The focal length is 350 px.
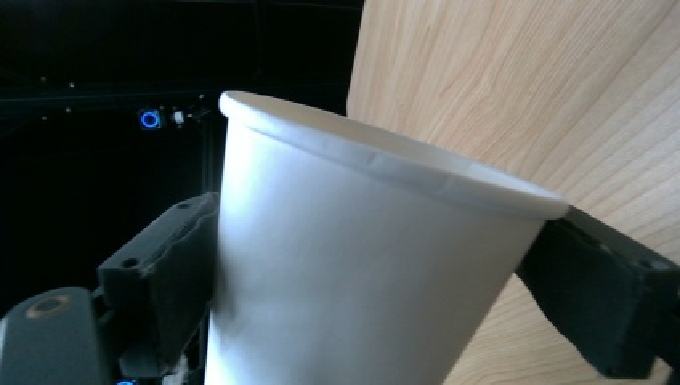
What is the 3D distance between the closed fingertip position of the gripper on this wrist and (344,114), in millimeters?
1457

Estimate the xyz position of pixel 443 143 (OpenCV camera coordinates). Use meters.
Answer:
(0.089, -0.041, 0.296)

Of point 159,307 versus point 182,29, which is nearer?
point 159,307

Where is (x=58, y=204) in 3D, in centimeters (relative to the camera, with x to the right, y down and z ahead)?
(-100.1, 4.4, 123.4)

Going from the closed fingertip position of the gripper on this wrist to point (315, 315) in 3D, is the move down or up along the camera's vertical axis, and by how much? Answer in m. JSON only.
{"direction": "down", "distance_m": 0.017}

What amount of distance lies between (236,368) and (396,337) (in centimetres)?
4.1

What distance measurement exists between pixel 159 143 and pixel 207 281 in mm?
1366

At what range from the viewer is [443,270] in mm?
61

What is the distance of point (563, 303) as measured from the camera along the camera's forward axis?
0.240 ft

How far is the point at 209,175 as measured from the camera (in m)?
1.184

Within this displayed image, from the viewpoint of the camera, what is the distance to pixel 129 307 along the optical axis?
0.060 meters

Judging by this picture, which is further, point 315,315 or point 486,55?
point 486,55

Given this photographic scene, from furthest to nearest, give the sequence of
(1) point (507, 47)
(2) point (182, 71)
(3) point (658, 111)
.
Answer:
(2) point (182, 71)
(1) point (507, 47)
(3) point (658, 111)

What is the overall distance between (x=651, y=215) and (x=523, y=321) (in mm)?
107

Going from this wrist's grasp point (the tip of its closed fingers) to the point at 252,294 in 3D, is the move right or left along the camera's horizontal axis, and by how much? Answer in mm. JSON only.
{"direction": "left", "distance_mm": 27}

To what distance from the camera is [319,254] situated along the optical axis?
63mm

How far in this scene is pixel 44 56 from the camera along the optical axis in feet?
3.757

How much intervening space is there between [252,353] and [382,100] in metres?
0.401

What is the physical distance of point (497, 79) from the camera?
0.715 ft

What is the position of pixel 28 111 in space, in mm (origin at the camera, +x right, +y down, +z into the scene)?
(-1041, -270, 1159)

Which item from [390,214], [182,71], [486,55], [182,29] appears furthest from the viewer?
[182,71]

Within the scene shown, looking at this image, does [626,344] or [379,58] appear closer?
[626,344]

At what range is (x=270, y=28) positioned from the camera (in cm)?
125.4

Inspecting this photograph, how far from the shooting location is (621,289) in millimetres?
60

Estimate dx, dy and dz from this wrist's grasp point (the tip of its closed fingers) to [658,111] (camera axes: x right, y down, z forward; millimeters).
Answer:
(111, -37, 17)

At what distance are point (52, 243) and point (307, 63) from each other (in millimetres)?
1159

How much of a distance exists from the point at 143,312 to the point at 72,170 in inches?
58.66
